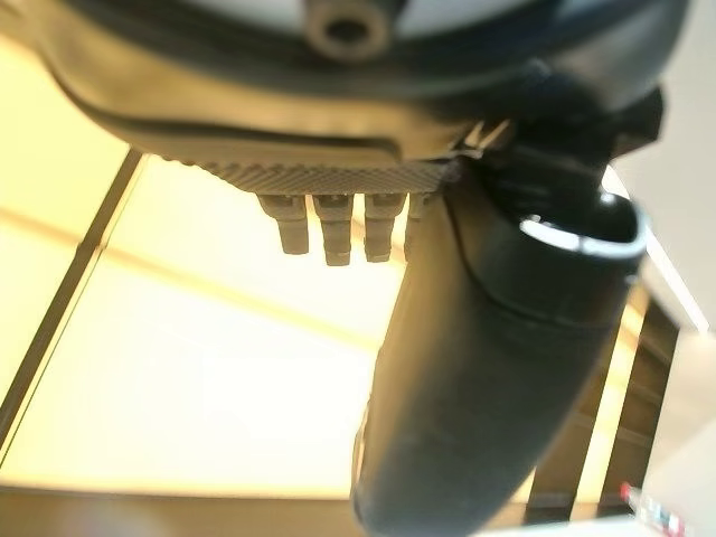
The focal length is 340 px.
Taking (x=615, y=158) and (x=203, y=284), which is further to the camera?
(x=203, y=284)

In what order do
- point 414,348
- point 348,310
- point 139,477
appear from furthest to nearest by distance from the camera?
point 348,310
point 139,477
point 414,348

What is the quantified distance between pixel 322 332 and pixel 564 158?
59.1 centimetres

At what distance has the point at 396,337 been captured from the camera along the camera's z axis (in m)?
0.077

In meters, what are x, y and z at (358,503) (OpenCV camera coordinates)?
(-0.005, 0.068, 0.106)

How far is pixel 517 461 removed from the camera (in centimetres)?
7.1

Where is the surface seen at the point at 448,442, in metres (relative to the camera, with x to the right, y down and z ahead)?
(0.016, 0.034, 0.073)

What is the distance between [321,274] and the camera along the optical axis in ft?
2.044

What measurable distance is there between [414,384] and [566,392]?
0.092 feet

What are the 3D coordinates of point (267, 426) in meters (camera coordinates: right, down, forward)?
(-0.174, 0.236, 0.564)

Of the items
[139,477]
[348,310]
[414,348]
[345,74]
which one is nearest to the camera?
[345,74]

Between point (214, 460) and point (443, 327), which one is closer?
point (443, 327)

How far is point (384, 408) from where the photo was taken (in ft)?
0.272

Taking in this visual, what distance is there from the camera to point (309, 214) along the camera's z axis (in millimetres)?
130

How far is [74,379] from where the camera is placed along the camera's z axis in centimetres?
41.5

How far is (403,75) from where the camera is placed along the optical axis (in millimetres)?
46

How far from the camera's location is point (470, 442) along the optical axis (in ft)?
0.232

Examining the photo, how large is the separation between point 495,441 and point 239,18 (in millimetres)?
81

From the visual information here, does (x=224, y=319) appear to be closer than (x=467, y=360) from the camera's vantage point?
No

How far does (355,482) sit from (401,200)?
0.295 feet

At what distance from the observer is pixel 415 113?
0.051 m

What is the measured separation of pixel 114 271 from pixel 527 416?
1.761 ft

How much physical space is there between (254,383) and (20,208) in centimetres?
37.0
